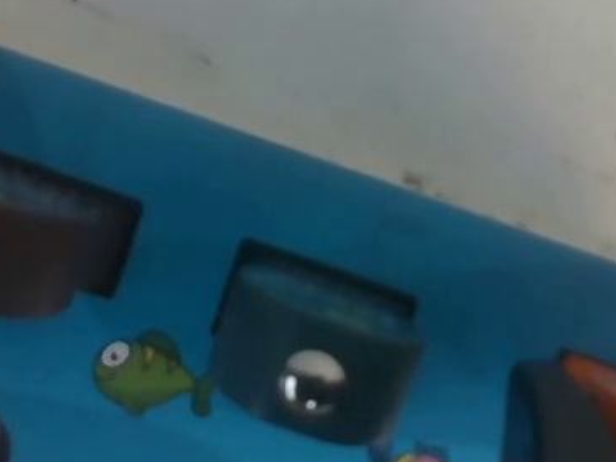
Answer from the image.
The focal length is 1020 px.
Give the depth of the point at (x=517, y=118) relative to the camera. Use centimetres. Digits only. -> 14.4
